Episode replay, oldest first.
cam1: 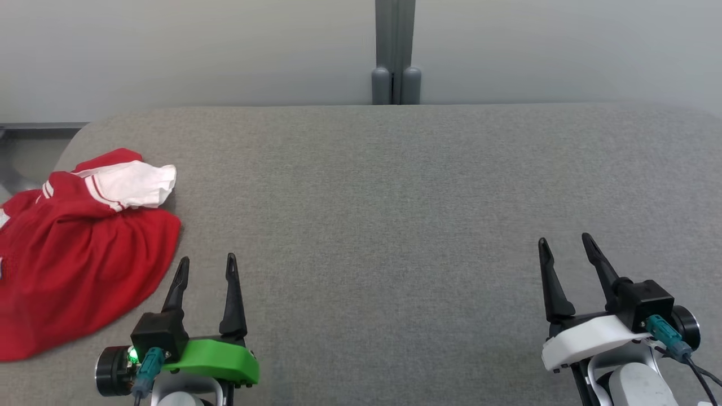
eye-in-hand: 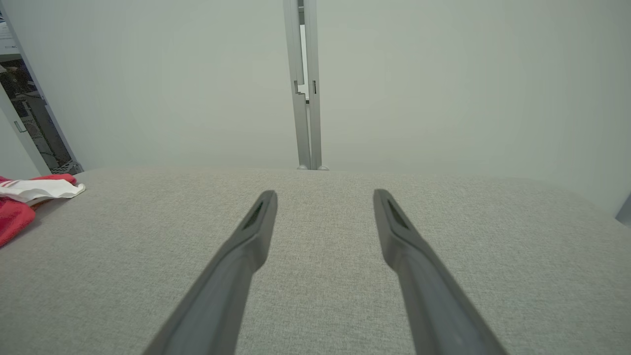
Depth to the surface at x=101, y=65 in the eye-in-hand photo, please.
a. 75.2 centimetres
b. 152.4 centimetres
a.
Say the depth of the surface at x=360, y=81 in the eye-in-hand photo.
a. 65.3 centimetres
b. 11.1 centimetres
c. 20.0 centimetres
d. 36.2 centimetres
a.
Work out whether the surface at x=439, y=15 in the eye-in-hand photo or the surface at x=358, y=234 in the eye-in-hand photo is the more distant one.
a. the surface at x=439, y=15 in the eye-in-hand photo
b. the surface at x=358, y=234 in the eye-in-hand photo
a.
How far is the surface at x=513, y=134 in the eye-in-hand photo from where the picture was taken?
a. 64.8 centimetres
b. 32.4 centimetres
a.
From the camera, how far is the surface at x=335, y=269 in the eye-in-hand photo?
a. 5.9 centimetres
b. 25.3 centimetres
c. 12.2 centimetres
b.
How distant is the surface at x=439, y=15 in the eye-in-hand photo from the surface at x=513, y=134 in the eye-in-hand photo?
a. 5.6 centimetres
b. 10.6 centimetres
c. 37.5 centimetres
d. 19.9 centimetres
c.
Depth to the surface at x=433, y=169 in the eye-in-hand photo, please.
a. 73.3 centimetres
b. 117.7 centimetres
a.
